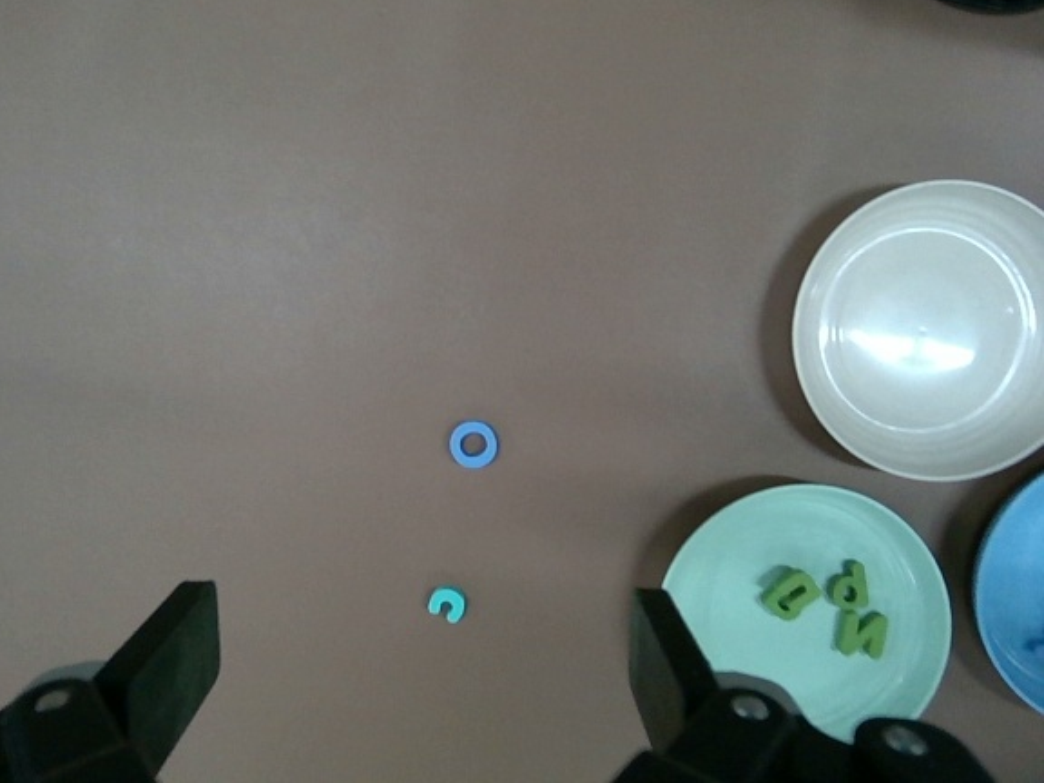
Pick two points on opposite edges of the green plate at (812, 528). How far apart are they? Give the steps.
Actual size ≈ 18.8 cm
Edges: (698, 531), (942, 669)
Size in the image = sqrt((942 - 698)^2 + (669 - 531)^2) = 280 px
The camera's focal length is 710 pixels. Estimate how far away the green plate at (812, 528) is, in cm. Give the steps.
Distance from the camera = focal length * actual size / size in the image = 710 * 18.8 / 280 = 47.7 cm
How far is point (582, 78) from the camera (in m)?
0.479
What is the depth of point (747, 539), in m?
0.484
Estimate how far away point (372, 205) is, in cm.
48.7
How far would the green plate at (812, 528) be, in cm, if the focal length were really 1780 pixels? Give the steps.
Distance from the camera = focal length * actual size / size in the image = 1780 * 18.8 / 280 = 119.5 cm
